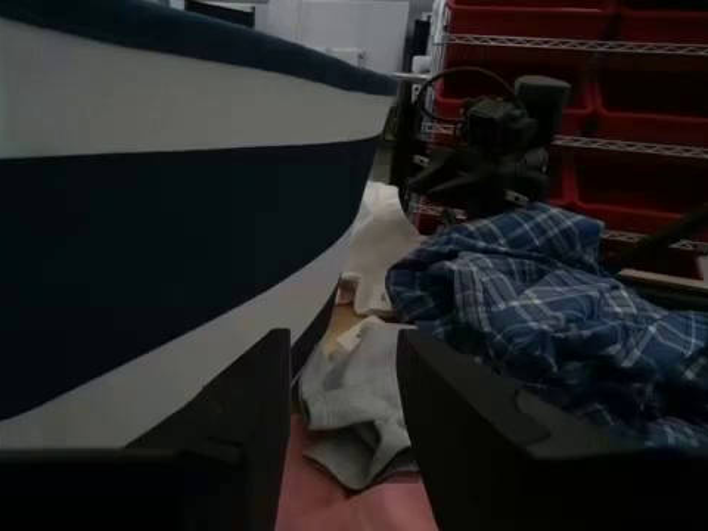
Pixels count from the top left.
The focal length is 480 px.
Query: Determine how far the end effector tips are from the navy white-striped bin at (101, 154).
1) 33 millimeters
2) 73 millimeters
Result: 2) 73 millimeters
Query: How big is the sideways gap from the hand to the cloth at (661, 373), and which way?
1) left by 228 millimeters
2) right by 228 millimeters
Result: 2) right by 228 millimeters
Query: Measured only along the gripper's pointing direction, how far away from the fingertips is the cloth at (661, 373)?
1) 287 millimeters
2) 179 millimeters
Result: 2) 179 millimeters
Query: How much more must the gripper move forward for its fingers to be level with the grey garment at (350, 396)?
1) 188 millimeters
2) 276 millimeters
Result: 1) 188 millimeters
